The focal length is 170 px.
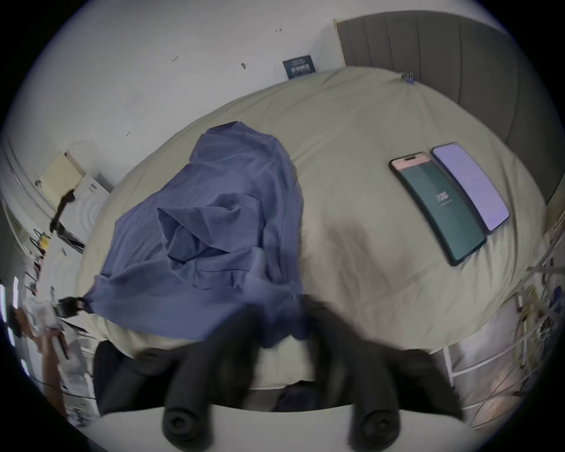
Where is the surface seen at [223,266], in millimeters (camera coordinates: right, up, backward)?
(-69, -47, -185)

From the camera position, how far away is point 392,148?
21.3cm

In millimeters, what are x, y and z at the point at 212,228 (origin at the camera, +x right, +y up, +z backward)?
(-87, -2, -197)

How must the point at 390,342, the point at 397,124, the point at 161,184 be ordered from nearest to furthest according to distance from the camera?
the point at 390,342, the point at 397,124, the point at 161,184

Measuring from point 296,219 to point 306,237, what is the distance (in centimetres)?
2.5

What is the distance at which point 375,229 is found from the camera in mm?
168

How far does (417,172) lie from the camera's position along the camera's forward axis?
0.177 metres

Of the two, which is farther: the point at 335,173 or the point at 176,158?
the point at 176,158

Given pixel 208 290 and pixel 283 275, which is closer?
pixel 283 275

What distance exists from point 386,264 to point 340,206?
0.088 m

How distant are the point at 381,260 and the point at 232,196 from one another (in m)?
0.204

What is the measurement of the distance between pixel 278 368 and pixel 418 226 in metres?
0.212

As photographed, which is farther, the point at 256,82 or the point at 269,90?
the point at 256,82

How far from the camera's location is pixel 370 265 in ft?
0.495

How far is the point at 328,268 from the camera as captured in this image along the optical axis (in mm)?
163

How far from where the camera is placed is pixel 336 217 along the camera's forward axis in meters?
0.190

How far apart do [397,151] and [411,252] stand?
6.58 inches

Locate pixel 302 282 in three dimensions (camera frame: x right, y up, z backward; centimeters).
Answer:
(2.0, -5.7, -16.3)

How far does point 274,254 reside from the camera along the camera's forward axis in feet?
0.589

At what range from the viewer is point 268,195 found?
22.9cm

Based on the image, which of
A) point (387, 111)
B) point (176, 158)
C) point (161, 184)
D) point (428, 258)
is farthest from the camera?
point (176, 158)

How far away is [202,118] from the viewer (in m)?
0.774

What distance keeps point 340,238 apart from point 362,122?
24.7 centimetres
